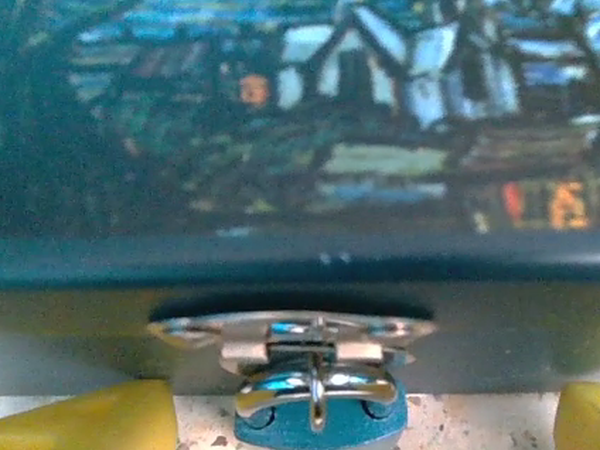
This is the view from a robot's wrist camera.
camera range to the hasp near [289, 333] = 7 cm
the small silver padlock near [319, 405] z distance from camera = 7 cm
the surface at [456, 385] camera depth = 9 cm
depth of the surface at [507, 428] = 10 cm
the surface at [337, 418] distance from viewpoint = 8 cm
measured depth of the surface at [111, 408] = 8 cm
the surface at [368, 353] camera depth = 7 cm
